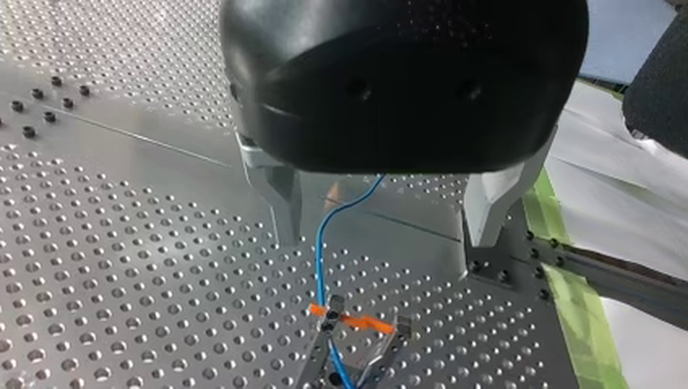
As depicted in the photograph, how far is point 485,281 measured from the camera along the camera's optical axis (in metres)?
0.469

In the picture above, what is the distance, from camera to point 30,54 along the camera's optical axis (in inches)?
21.03

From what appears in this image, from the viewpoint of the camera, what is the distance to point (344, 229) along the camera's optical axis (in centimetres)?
46.9

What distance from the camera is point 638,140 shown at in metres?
0.973

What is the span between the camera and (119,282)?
0.351 m

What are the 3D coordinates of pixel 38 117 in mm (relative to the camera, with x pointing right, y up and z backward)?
(-290, 86, -460)

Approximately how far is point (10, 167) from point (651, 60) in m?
1.074

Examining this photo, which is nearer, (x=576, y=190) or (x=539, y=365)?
(x=539, y=365)

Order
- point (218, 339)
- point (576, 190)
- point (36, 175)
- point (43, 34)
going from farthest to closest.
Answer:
point (576, 190) > point (43, 34) > point (36, 175) > point (218, 339)

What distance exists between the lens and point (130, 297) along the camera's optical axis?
345 millimetres

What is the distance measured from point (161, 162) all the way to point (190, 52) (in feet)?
0.805

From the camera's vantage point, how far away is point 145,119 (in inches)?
19.92

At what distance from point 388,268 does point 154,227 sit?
0.661 ft

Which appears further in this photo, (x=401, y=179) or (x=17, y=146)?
(x=401, y=179)

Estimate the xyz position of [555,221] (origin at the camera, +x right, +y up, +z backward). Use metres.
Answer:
(0.247, -0.014, -0.591)

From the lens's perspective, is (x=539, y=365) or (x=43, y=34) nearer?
(x=539, y=365)

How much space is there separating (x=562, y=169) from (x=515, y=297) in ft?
1.038

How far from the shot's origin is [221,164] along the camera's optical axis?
48.8cm

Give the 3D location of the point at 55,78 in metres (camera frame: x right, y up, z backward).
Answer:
(-0.303, 0.136, -0.510)

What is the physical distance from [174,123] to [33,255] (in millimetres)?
210

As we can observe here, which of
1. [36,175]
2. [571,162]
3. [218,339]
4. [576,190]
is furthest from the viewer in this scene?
[571,162]

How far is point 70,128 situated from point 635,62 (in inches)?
44.87

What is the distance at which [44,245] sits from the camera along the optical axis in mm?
357
